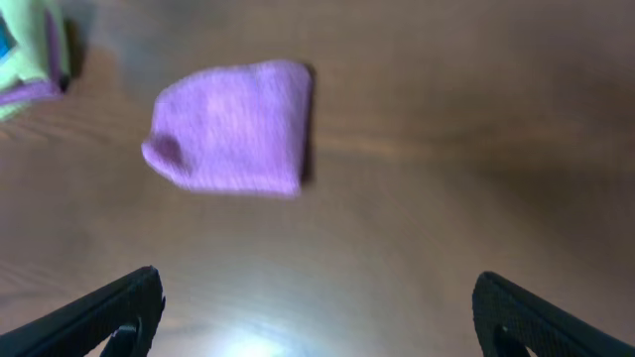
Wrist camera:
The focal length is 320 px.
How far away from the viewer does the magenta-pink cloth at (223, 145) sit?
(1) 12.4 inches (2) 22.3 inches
(1)
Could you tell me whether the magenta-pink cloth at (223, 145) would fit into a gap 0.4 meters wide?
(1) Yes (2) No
(1)
